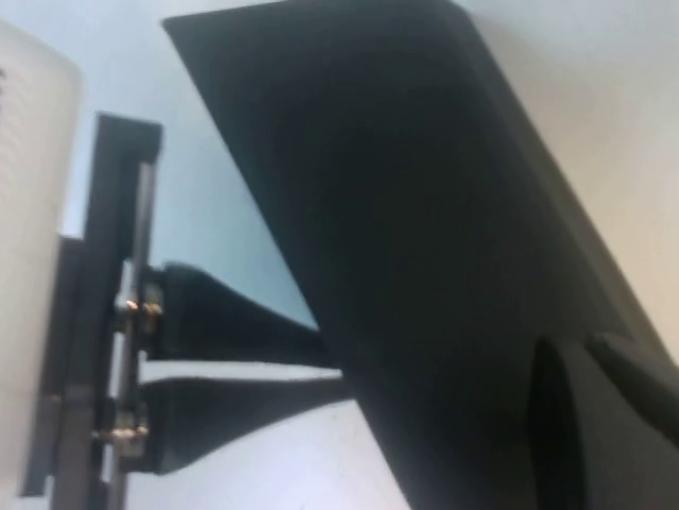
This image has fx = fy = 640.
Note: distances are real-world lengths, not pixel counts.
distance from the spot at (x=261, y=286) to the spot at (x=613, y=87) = 144 mm
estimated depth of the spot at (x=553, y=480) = 104 mm
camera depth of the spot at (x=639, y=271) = 187 mm
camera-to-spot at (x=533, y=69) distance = 194 mm
